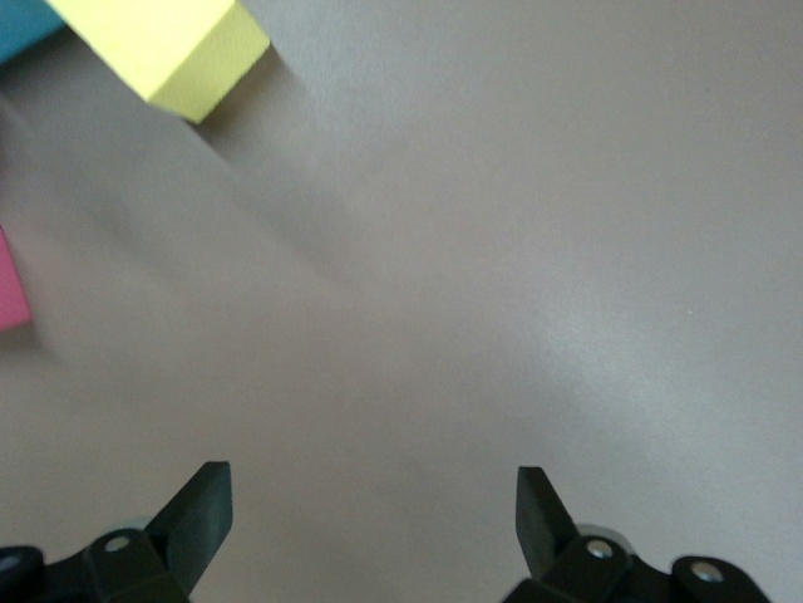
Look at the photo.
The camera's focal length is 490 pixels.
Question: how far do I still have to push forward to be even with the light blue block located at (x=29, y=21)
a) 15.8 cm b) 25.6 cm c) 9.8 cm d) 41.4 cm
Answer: c) 9.8 cm

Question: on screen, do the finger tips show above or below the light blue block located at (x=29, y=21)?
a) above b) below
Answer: b) below

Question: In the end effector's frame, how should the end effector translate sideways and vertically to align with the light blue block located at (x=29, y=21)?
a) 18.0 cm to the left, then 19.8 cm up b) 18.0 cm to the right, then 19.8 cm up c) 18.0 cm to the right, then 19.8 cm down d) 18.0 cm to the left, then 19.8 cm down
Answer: a) 18.0 cm to the left, then 19.8 cm up

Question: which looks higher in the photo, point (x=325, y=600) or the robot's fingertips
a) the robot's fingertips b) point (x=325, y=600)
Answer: a) the robot's fingertips

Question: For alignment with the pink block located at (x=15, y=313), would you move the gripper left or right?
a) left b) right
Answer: a) left

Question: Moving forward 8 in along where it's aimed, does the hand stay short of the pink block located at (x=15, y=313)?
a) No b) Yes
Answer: a) No

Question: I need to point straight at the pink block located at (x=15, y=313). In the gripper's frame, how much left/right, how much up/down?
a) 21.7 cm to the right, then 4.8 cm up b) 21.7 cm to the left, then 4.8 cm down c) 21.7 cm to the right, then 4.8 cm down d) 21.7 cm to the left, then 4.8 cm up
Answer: d) 21.7 cm to the left, then 4.8 cm up

